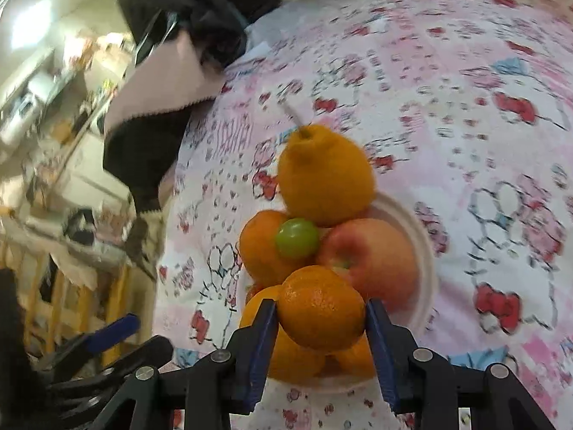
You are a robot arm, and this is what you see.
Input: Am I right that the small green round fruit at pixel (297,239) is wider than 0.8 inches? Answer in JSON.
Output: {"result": true}
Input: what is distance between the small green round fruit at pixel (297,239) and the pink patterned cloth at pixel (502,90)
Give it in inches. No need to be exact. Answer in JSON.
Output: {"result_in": 11}
